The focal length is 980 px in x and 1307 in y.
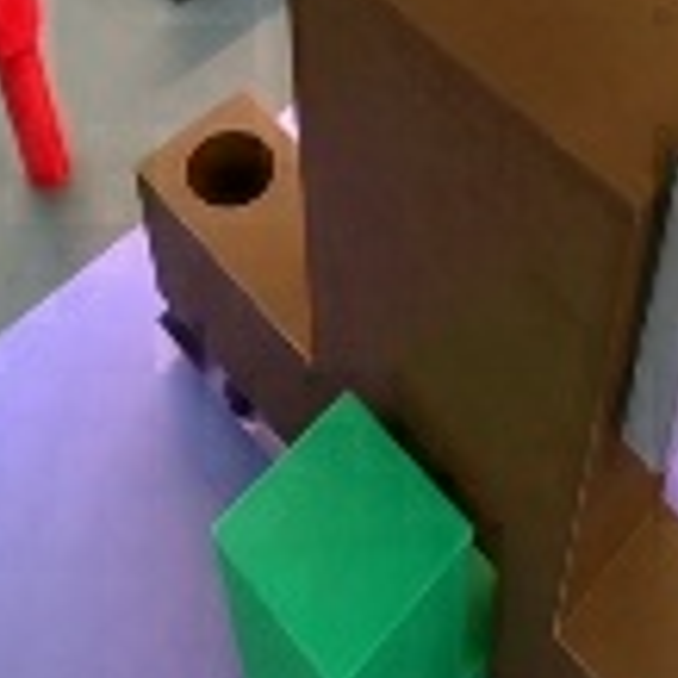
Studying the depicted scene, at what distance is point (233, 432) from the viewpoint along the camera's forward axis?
231mm

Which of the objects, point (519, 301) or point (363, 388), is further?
point (363, 388)

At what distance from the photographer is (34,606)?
211 mm

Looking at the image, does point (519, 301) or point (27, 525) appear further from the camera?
point (27, 525)

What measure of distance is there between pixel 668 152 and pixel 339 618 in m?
0.07

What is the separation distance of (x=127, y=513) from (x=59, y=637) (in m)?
0.03

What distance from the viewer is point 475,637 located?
176mm

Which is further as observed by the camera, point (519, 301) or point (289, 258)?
point (289, 258)

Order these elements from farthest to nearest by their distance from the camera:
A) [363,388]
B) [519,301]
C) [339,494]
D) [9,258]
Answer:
[9,258]
[363,388]
[339,494]
[519,301]

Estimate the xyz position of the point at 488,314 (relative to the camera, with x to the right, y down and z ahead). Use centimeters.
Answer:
(2.2, -0.3, 14.0)

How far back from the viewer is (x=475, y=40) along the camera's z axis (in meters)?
0.13

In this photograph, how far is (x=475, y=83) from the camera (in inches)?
4.88

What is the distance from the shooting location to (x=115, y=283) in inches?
10.03

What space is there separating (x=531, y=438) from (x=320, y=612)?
0.04 m

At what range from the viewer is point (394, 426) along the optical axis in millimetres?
178

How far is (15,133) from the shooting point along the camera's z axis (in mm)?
341

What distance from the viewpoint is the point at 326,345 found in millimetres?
188

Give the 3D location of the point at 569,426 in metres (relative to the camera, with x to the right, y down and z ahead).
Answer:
(0.033, 0.009, 0.135)

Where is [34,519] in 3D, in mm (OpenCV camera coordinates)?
(-67, 30, 222)

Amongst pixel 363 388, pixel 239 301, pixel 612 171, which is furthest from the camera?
pixel 239 301

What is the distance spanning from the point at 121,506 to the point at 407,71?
0.391ft

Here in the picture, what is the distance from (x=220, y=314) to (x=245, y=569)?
0.08 m
